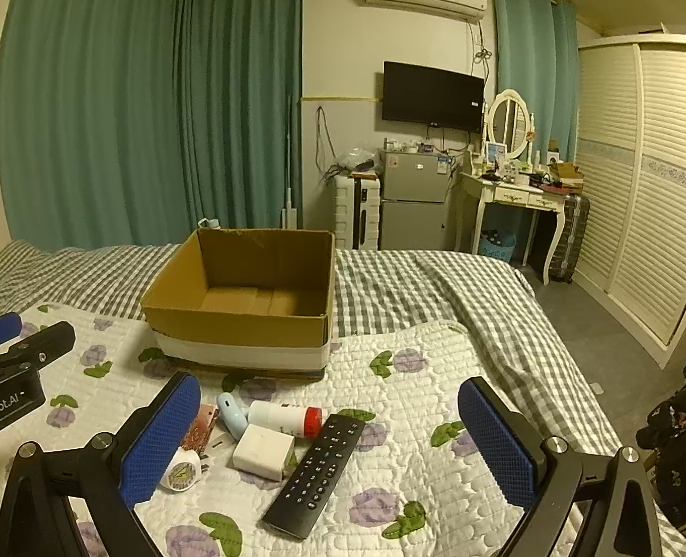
Between the black remote located at (315, 471) and the red cap located at (313, 423), the nearer to the camera turns out to be the black remote.
The Euclidean distance from the grey checked bedspread located at (431, 281) to the black remote located at (315, 471) measures 15.5 inches.
The photo places the dressing table located at (512, 200) at a depth of 68.3 inches.
Seen from the camera, the white charger block located at (262, 452) lies at a depth of 10.3 inches.
Comparing the grey checked bedspread located at (431, 281) with the small fridge located at (413, 205), the object at greater depth is the small fridge.
The distance between the lens and the spot at pixel (303, 104) is 75.9 inches.
